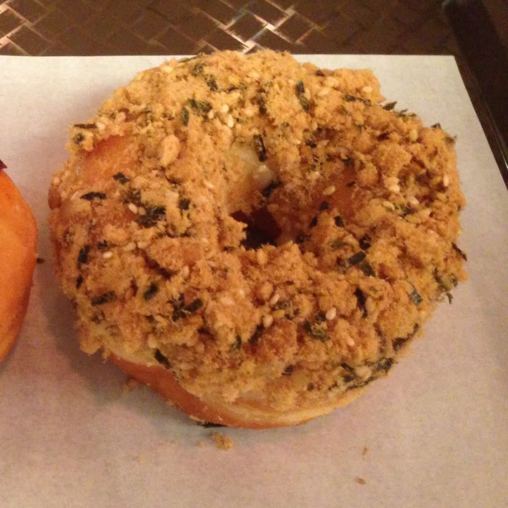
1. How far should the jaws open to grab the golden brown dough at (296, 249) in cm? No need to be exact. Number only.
9
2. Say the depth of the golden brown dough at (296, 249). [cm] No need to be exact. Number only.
18
